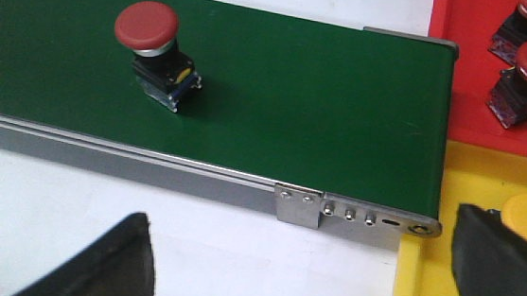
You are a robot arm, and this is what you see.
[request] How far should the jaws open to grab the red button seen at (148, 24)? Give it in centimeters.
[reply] Looks like 3.9 cm.
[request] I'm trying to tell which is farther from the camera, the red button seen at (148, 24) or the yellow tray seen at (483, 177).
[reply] The yellow tray.
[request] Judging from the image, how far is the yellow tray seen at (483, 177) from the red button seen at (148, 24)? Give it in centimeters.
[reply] About 28.5 cm apart.
